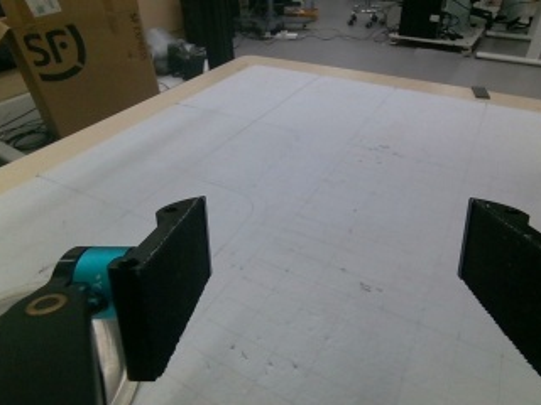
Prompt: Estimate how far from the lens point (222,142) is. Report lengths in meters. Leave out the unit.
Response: 0.423

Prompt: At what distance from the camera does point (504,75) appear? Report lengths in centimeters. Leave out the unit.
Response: 232.5

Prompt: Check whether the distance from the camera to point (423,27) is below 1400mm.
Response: No.

